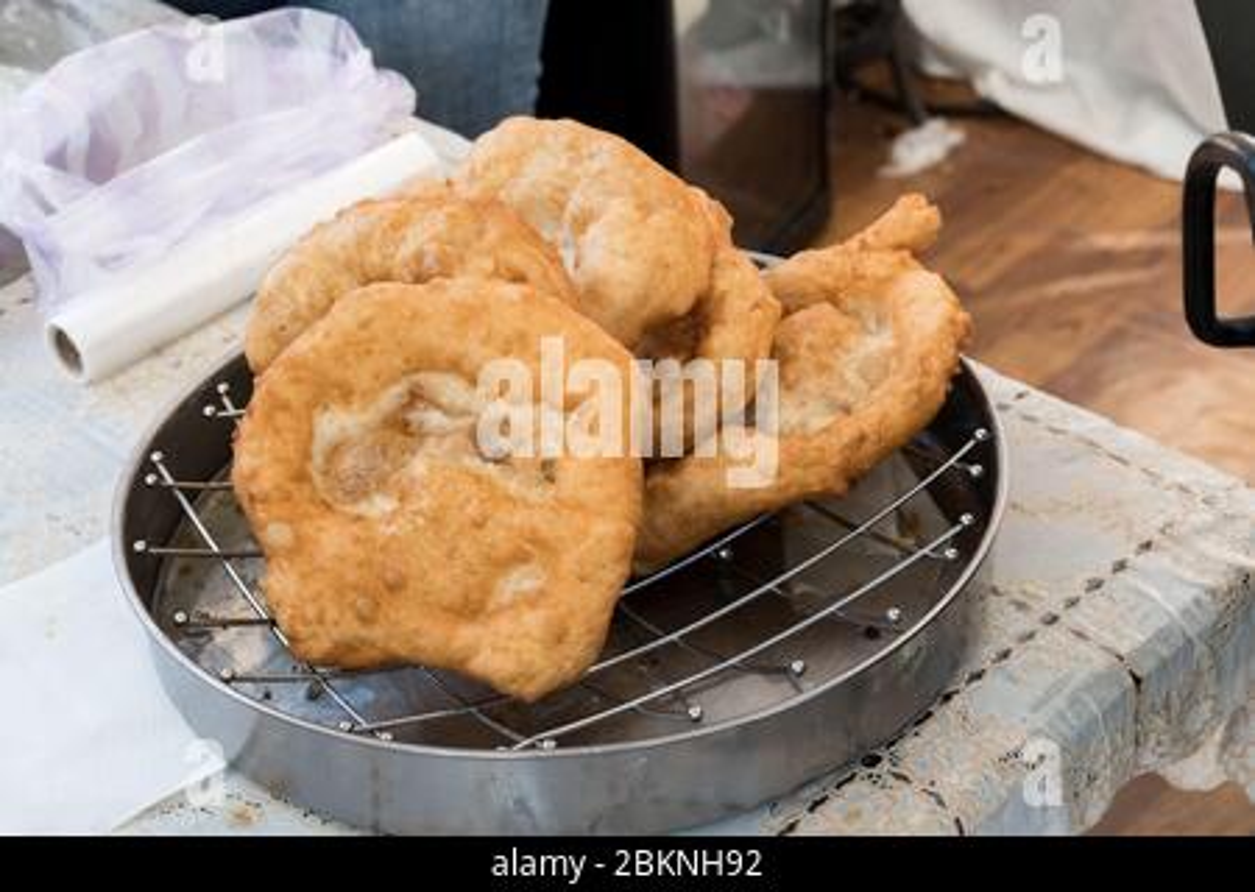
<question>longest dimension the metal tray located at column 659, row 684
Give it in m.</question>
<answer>0.324m</answer>
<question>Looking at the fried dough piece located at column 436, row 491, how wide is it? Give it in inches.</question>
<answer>6.5in</answer>
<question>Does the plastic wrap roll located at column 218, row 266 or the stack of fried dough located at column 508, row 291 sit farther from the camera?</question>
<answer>the plastic wrap roll</answer>
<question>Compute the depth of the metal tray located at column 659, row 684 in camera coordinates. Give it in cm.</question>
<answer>108.1cm</answer>
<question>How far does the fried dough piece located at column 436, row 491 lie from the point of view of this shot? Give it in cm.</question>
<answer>103.4cm</answer>
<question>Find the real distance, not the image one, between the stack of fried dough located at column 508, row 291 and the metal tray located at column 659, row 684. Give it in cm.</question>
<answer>17.2cm</answer>
